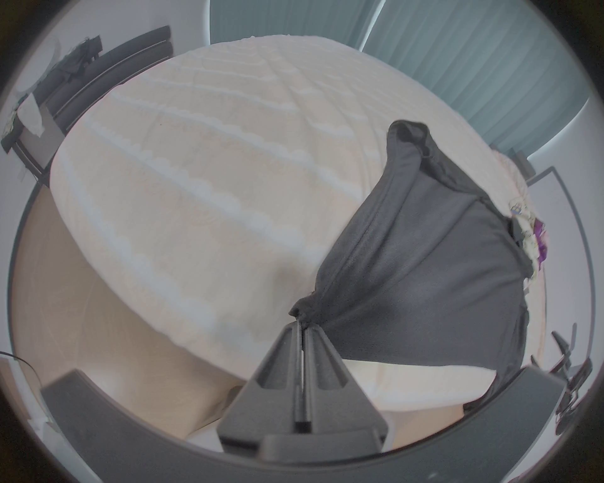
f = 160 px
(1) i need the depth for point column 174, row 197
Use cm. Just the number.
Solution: 11.1
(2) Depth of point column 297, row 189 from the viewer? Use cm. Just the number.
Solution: 13.5
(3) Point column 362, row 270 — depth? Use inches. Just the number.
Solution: 4.7
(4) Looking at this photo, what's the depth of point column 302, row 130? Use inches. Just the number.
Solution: 6.4
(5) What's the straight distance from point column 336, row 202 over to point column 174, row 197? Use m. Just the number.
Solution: 0.139
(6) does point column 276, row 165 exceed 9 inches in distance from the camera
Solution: no
